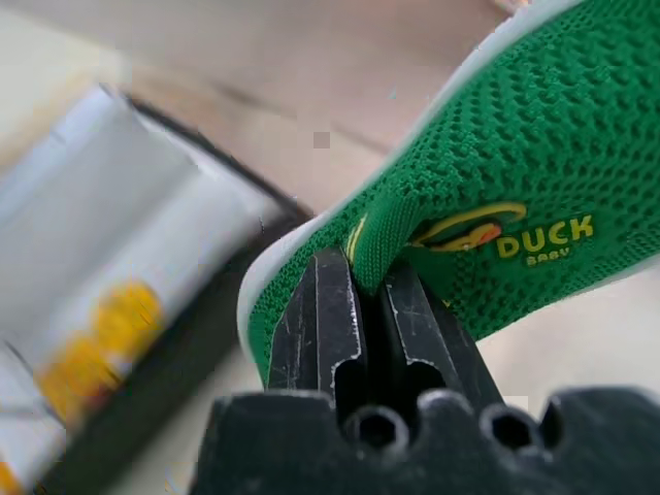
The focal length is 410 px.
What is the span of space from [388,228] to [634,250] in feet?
0.241

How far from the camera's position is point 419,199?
81mm

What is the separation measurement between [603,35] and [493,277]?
5.9cm

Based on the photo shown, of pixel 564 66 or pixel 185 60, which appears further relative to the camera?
pixel 185 60

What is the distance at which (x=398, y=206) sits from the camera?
3.19 inches

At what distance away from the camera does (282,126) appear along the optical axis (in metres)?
0.290

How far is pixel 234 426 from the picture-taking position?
0.055 meters

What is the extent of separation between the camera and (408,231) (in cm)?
8.3

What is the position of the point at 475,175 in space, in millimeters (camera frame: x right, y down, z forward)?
(30, -14, 82)

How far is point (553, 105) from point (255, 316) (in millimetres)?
96

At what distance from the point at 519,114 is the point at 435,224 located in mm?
29

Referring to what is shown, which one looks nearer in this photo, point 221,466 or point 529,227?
point 221,466

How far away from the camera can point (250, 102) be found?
12.13 inches

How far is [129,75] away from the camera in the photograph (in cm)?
35.7

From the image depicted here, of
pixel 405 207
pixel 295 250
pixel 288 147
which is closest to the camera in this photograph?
pixel 405 207

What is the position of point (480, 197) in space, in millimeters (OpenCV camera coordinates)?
(32, -10, 83)

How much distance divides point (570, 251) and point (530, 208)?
2.2 centimetres

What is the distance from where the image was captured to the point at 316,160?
0.888 feet

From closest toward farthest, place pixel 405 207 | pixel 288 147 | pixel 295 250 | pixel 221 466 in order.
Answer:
pixel 221 466
pixel 405 207
pixel 295 250
pixel 288 147

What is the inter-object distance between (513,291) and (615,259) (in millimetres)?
29

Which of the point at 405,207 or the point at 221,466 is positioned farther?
the point at 405,207

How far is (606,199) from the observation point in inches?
3.72

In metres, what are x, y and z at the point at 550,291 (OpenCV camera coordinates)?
(0.061, 0.012, 0.108)
